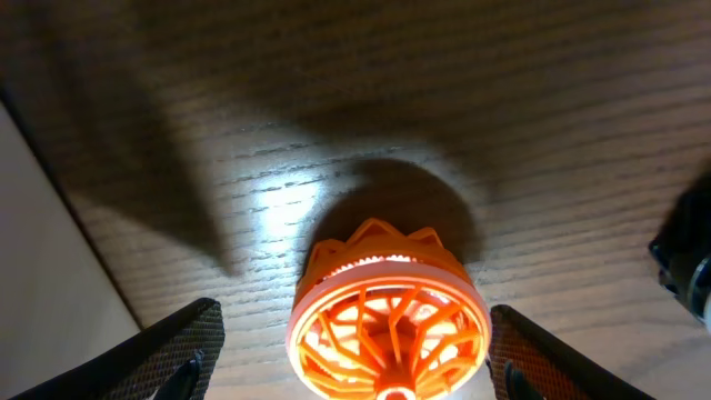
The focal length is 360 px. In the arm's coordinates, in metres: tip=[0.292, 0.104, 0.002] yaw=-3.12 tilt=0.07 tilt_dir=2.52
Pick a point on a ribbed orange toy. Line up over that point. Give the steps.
Ribbed orange toy: at (389, 333)
Where the gripper would land: (351, 330)
Gap right in the picture ≈ 0.009 m
Gap up in the picture ≈ 0.005 m
Picture right, in the arm's axes = (cos(yaw), sin(yaw)) = (cos(-3.12), sin(-3.12)) = (-1.000, -0.022)
Picture up, in the arm's axes = (-sin(yaw), cos(yaw)) = (0.022, -1.000)
Move = gap right × picture right + gap up × picture up = 0.009 × (-1.000, -0.022) + 0.005 × (0.022, -1.000) = (-0.009, -0.005) m
Target = tip + move = (0.292, 0.104) + (-0.009, -0.005) = (0.283, 0.099) m
Distance to move = √((-0.009)² + (-0.005)²) = 0.010 m
Already lined up (within 0.02 m)? 0.010 < 0.02, so yes
